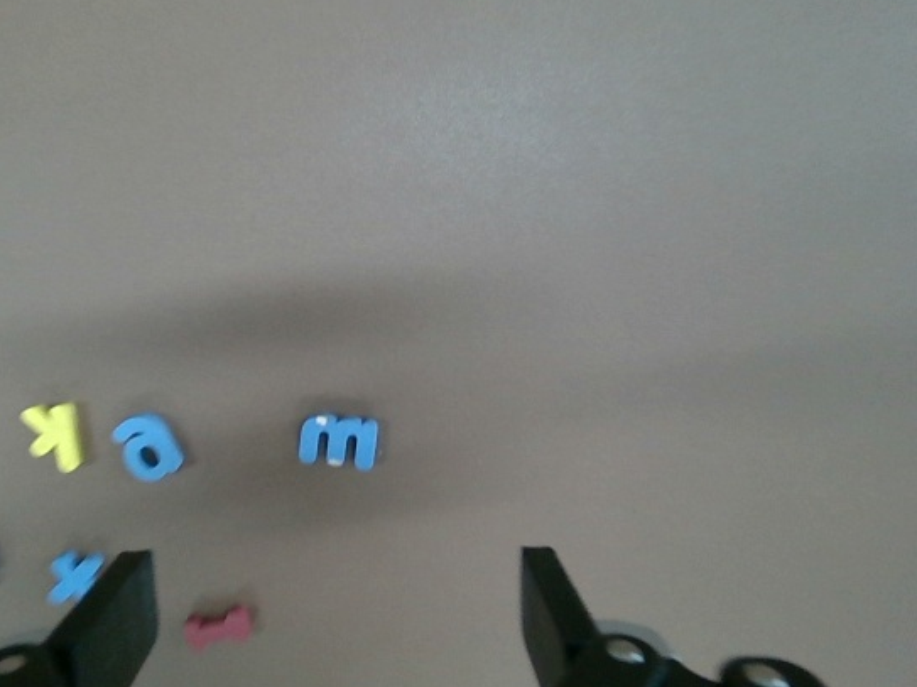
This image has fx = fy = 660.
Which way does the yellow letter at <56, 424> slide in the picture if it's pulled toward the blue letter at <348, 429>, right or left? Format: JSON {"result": "right"}
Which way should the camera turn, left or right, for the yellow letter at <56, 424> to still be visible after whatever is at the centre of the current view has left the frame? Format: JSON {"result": "left"}
